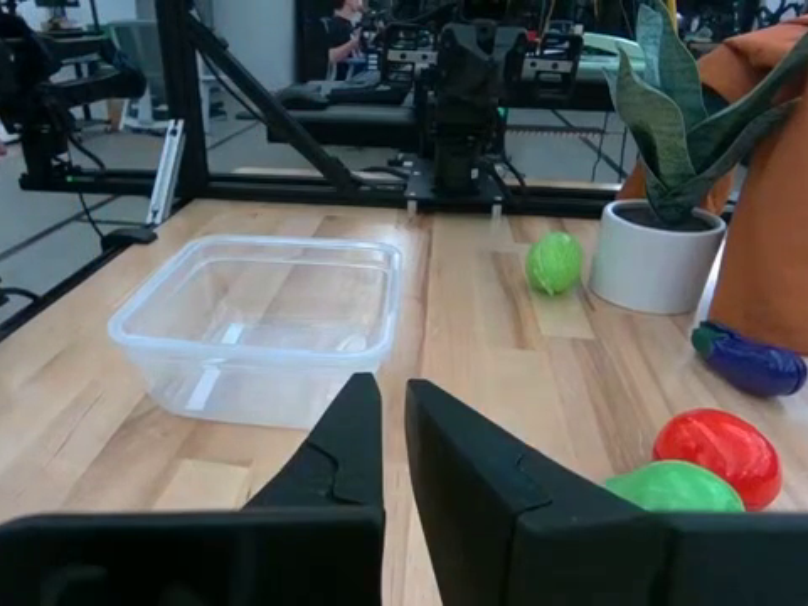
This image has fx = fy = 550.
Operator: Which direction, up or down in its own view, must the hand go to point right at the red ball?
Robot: Down.
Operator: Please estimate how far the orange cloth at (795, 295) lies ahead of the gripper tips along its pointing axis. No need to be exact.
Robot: About 26 centimeters.
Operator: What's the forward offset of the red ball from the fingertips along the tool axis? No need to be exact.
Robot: About 14 centimeters.
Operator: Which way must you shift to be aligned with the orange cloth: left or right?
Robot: Right.
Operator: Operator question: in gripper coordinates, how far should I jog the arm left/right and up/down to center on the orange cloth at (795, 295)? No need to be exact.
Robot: 31 centimeters right and 7 centimeters down.
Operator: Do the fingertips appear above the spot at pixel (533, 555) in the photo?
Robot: Yes.
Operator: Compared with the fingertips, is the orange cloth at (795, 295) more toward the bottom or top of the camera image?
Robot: Top.
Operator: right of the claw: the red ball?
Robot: Yes.
